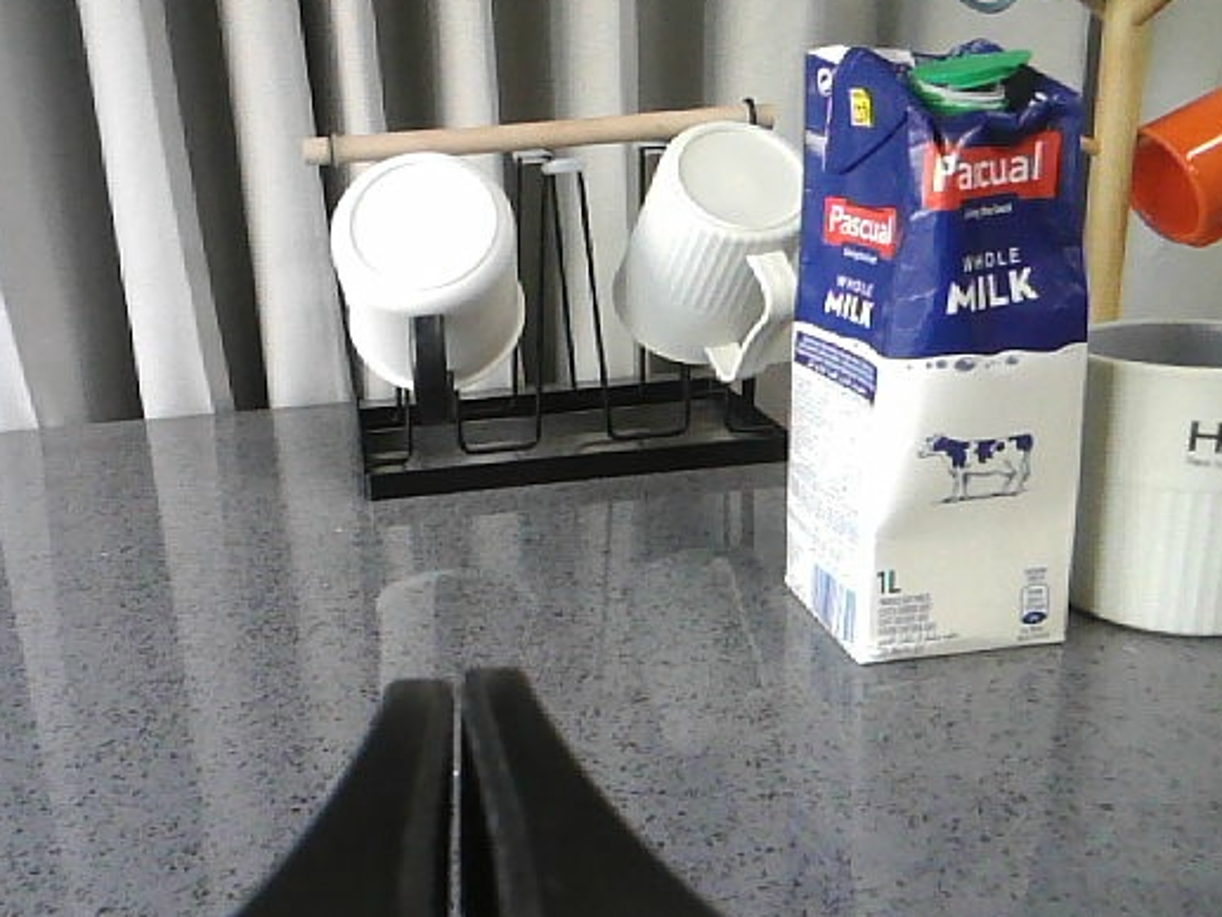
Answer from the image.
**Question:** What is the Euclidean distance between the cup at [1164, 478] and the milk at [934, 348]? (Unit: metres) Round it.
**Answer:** 0.10 m

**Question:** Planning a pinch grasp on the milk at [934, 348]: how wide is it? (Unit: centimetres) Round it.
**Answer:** 10 cm

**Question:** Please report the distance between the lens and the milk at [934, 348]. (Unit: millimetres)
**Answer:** 351 mm

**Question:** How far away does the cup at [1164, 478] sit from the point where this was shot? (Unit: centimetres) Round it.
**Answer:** 38 cm

